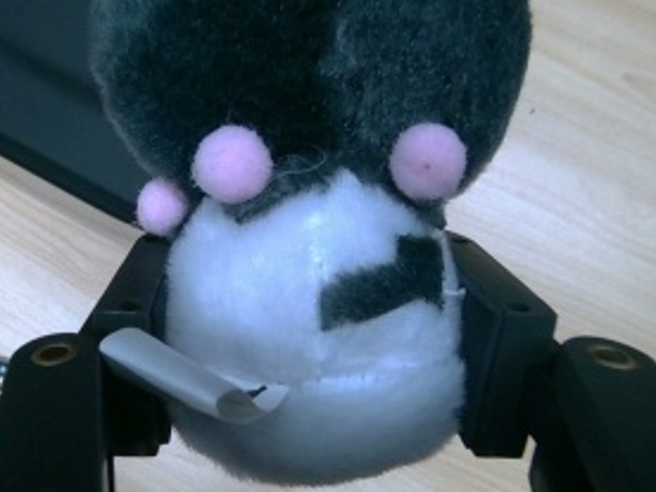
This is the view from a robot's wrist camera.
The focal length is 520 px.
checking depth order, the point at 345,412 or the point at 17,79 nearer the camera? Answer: The point at 345,412.
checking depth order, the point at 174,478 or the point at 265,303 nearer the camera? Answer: The point at 265,303.
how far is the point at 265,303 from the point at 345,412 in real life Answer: About 1.9 centimeters.
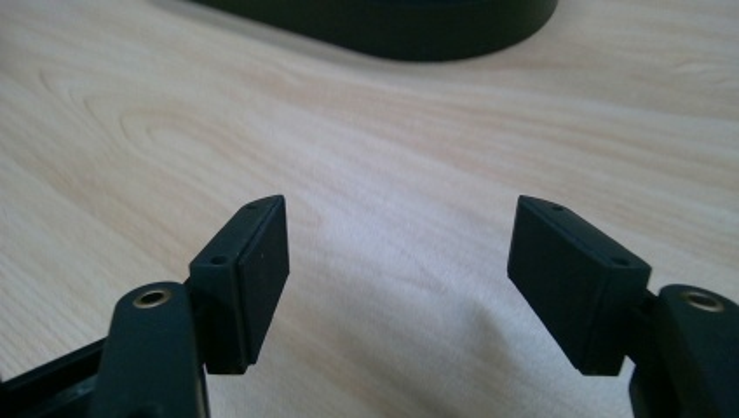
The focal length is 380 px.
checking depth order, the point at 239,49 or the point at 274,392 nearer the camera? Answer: The point at 274,392.
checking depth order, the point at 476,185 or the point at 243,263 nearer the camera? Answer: The point at 243,263.
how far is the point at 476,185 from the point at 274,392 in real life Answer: About 10.0 centimeters.
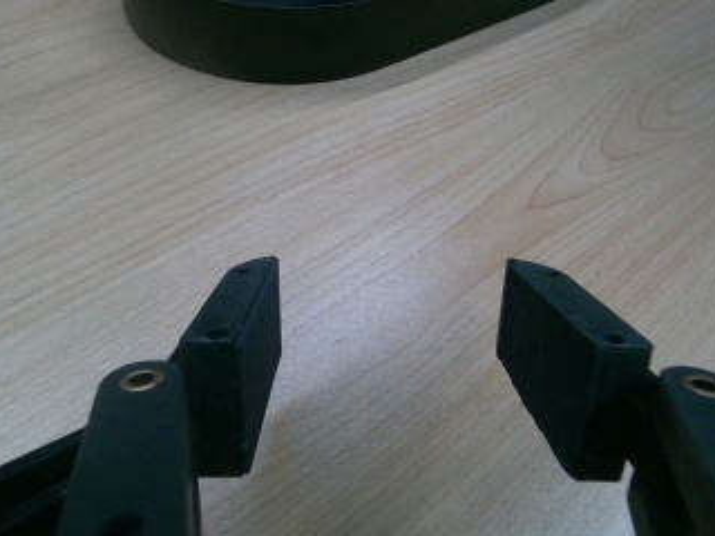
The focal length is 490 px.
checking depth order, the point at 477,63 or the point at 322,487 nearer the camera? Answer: The point at 322,487.
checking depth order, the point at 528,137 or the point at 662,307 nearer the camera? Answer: The point at 662,307.
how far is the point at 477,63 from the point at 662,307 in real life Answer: About 13.4 centimeters.
